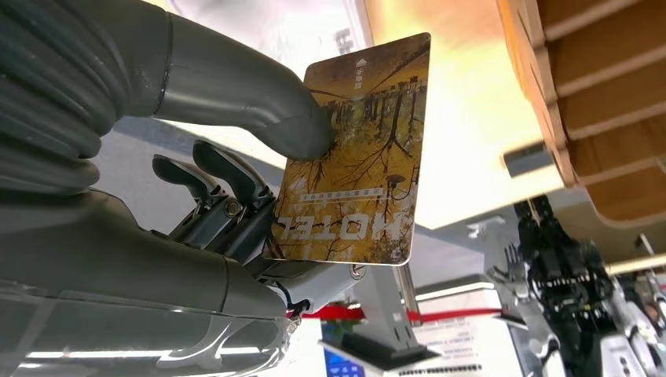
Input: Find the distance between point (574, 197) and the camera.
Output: 265.3 cm.
